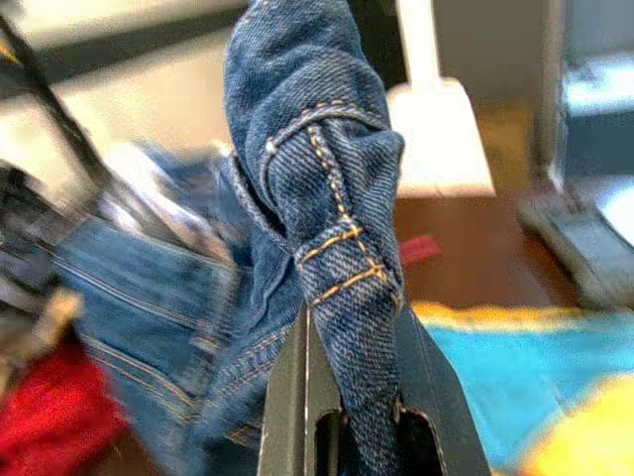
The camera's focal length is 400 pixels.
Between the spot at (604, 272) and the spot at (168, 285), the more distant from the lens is the spot at (604, 272).
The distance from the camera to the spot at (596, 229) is 46 centimetres.
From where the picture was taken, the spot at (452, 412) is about 7 centimetres away.
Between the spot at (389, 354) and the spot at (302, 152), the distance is 4 centimetres.
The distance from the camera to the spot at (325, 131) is 8 centimetres.
